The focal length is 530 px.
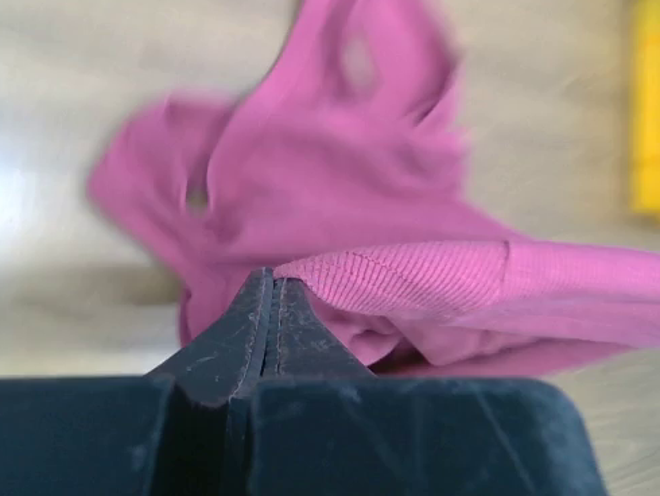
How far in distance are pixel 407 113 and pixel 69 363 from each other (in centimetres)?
28.6

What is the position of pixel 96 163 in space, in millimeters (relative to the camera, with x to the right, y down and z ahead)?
(-134, -48, 291)

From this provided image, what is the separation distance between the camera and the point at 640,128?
1.811 feet

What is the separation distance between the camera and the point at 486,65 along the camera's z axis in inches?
17.72

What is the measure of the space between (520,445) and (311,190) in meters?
0.319

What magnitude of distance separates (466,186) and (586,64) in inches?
8.16

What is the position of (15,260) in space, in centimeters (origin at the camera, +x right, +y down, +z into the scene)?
(-16.8, 0.7, 27.1)

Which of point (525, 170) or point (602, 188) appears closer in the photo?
point (525, 170)

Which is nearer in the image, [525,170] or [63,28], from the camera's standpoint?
[63,28]

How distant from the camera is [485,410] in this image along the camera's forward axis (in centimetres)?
3.4

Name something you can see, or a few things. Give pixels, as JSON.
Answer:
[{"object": "ribbed cloth", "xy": [402, 274]}]

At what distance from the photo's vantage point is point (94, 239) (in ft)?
0.956

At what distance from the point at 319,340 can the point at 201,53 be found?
0.277m

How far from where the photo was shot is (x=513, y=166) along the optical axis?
18.39 inches

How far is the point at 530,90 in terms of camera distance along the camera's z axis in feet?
1.569

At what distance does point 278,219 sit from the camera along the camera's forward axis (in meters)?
0.327

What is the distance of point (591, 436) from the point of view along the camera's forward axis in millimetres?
523

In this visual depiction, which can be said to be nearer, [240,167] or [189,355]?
[189,355]
